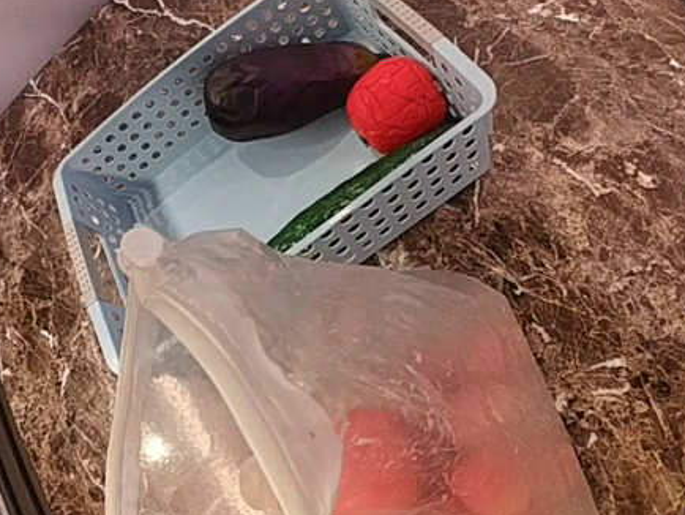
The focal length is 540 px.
Which one is closer to the lens, the dark purple eggplant @ (283,84) or the cucumber @ (352,193), in this image?
Answer:
the cucumber
Is the gap between the camera and pixel (226,180) smaller than 30 in? Write 1 for yes and 0 for no.
Answer:
1
what is distance between the dark purple eggplant @ (283,84) and the cucumber @ (352,193)
Answer:
about 4.6 in
How do pixel (461,136) and pixel (41,390) compare, which is closer to the camera?
Answer:
pixel (461,136)
